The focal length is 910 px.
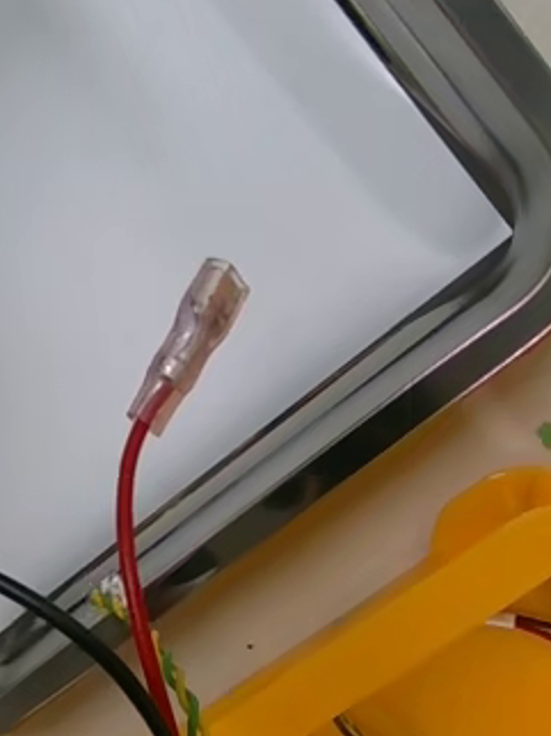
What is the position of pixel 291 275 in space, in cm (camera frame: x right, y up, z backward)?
(0.4, 2.6, -26.3)

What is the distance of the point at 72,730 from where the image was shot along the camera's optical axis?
11.28 inches

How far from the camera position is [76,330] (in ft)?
0.880

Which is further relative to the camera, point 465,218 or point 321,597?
point 321,597

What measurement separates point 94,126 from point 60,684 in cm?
16.2

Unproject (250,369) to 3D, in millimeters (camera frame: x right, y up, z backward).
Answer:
(-8, -1, -266)

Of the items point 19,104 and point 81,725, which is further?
point 81,725

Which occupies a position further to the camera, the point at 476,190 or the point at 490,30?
the point at 476,190

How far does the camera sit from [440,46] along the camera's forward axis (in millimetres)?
238

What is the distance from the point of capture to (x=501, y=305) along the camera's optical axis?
0.238m

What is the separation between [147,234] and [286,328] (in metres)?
0.048

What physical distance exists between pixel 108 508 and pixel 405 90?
147 mm

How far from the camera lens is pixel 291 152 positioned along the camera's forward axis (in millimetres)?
260

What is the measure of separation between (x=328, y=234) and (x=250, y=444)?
6.4 centimetres

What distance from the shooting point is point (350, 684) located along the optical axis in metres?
0.209

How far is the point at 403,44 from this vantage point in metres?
0.249

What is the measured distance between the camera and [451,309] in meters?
0.255
